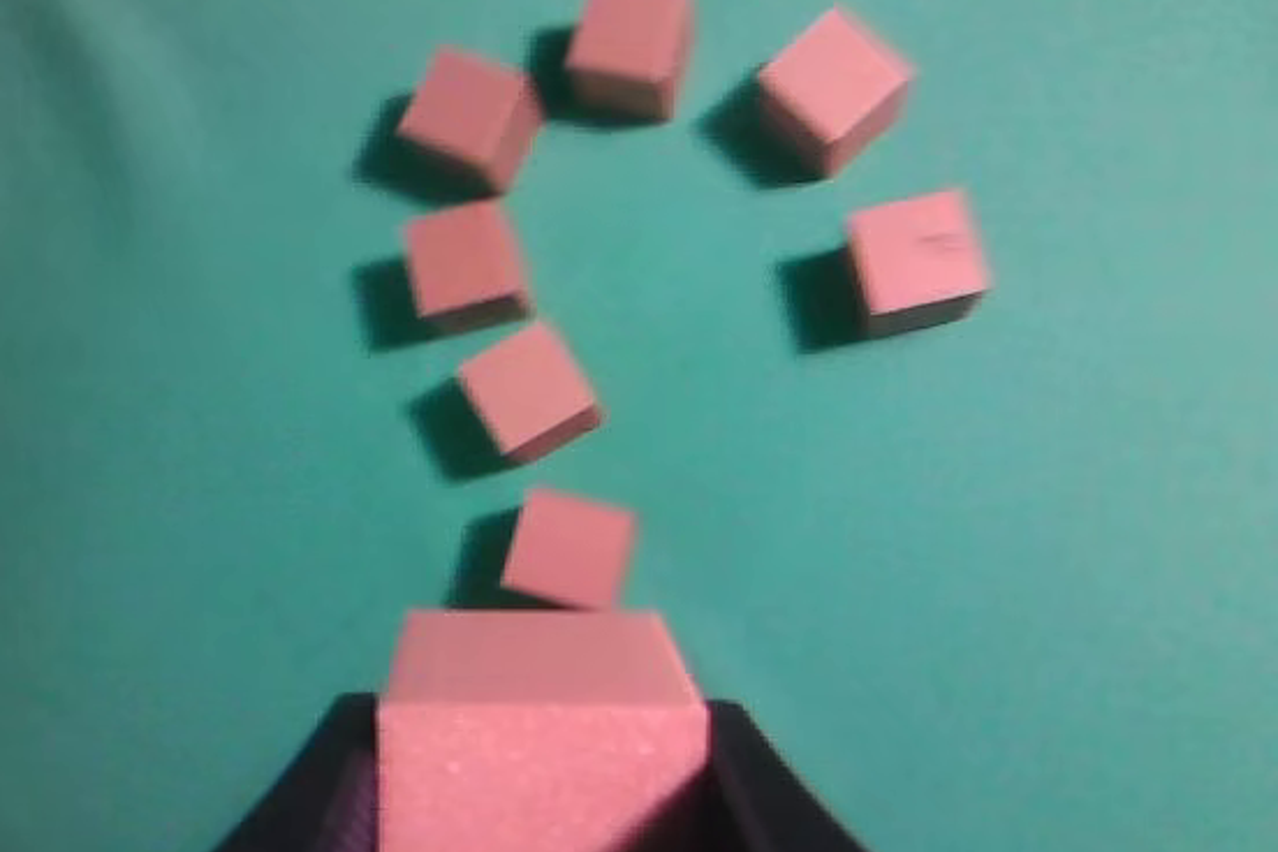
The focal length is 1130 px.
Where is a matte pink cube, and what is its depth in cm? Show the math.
Pixel: (540, 732)
Edges: (380, 811), (695, 811)
Size in pixels = 695 − 380 = 315 px
Physical size ≈ 2.9 cm
Depth = focal length × physical size / size in pixels = 1130 × 2.9 / 315 = 10.4 cm
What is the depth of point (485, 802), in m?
0.104
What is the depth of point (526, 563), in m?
0.314
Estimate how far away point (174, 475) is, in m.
0.366
